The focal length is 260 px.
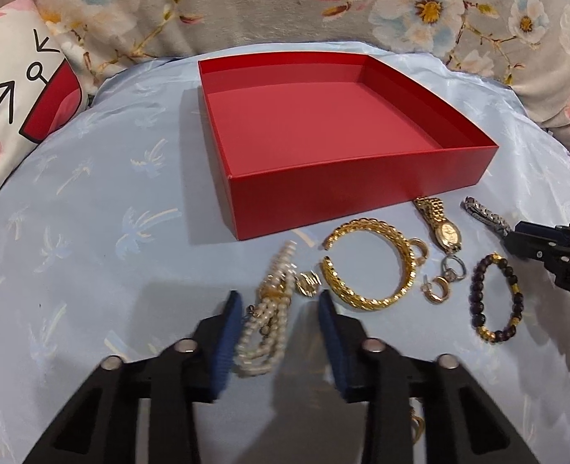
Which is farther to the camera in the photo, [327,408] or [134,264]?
[134,264]

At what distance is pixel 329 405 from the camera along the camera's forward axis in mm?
97

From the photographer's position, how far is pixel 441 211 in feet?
0.542

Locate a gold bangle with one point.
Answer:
(370, 265)

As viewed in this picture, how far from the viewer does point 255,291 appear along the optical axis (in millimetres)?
133

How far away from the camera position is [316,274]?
0.463 ft

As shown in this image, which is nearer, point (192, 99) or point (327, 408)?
point (327, 408)

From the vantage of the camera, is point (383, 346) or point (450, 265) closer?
point (383, 346)

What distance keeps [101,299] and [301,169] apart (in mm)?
135

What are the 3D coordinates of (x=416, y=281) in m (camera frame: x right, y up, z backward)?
(0.080, -0.030, -0.140)

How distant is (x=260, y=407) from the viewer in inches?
3.77

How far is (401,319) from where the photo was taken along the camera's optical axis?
12.5cm

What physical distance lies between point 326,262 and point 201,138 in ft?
0.553

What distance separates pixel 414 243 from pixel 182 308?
14.7cm

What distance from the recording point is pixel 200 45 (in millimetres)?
359

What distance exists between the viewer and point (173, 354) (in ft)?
0.228

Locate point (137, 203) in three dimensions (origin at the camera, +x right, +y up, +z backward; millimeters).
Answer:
(-109, 21, -168)

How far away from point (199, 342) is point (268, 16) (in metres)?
0.489
